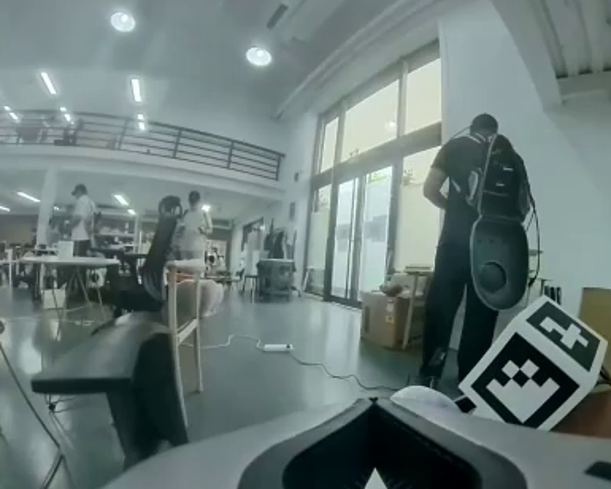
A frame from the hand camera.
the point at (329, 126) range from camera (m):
5.334
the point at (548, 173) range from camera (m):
1.403
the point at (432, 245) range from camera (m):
2.692
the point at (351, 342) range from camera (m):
2.060
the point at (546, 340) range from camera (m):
0.089
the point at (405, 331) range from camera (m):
1.898
